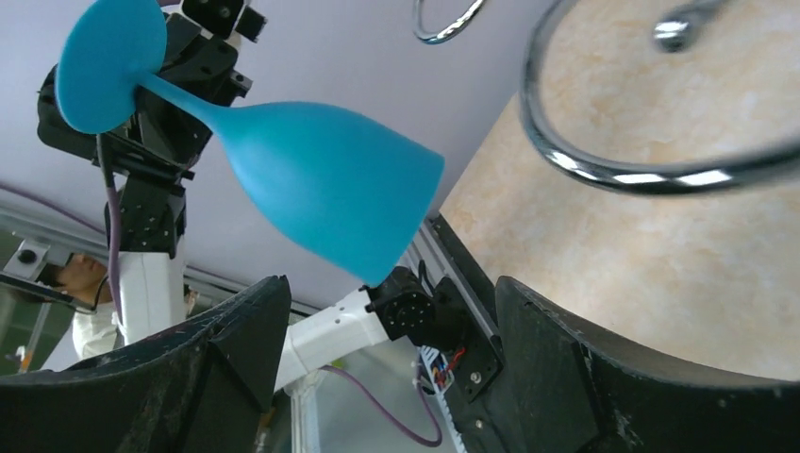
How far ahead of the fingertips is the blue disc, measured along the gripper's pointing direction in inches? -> About 4.1 inches.
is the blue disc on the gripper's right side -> Nope.
